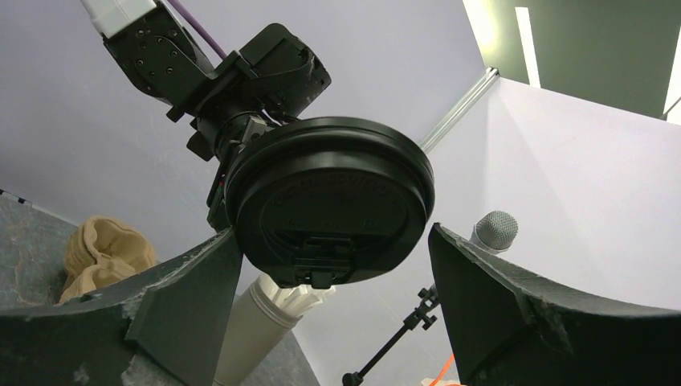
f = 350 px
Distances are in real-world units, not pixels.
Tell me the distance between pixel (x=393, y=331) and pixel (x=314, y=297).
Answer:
347 mm
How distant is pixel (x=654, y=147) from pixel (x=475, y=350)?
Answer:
860 mm
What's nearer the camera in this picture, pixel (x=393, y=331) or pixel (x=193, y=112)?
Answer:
Pixel (x=193, y=112)
